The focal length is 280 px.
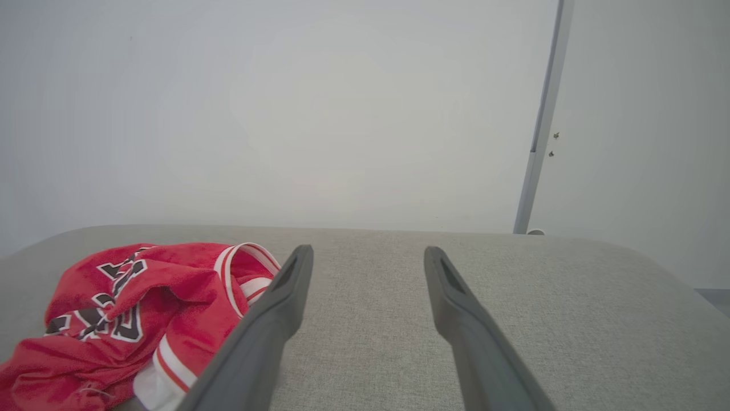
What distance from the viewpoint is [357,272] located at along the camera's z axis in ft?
1.140

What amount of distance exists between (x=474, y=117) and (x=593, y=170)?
30.3cm

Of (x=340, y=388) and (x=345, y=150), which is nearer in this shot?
(x=340, y=388)

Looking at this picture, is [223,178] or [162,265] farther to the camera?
[223,178]

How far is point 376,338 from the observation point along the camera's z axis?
0.259 meters

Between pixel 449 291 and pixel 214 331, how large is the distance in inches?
7.65

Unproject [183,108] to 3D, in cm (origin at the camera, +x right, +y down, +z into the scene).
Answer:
(-37.3, -19.8, 57.8)

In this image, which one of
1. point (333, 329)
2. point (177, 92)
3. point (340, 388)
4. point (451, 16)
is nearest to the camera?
point (340, 388)

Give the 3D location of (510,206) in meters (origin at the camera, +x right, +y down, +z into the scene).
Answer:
(0.308, 0.004, 0.597)

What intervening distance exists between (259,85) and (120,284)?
43.1 cm

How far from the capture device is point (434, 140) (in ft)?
1.844

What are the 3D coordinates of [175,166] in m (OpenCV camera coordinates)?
(-0.424, -0.085, 0.632)

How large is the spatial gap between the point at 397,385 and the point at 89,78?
811 millimetres

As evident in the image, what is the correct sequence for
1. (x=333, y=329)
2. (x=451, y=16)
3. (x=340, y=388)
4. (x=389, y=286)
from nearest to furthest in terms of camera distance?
1. (x=340, y=388)
2. (x=333, y=329)
3. (x=389, y=286)
4. (x=451, y=16)

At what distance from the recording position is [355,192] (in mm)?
617

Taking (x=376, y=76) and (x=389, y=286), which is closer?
(x=389, y=286)

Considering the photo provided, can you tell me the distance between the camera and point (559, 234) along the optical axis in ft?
2.149

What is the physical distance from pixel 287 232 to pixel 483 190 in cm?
40.2

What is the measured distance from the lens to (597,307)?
29.3cm

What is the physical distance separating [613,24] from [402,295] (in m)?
0.615

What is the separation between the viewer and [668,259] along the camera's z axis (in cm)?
66.1

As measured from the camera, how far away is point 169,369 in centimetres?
19.4

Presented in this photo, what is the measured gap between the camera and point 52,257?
1.412 ft
